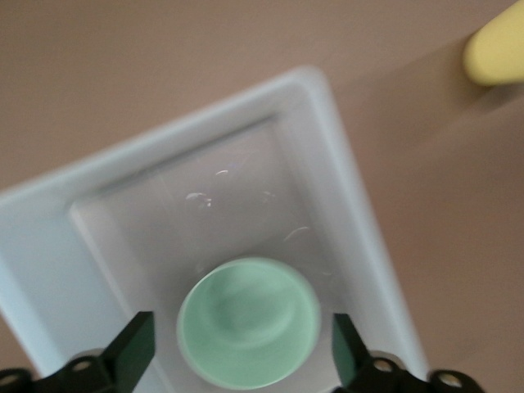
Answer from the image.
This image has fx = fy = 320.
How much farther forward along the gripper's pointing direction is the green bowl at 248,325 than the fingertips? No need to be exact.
154 mm
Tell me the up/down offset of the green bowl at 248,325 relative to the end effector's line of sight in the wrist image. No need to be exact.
Down 80 mm
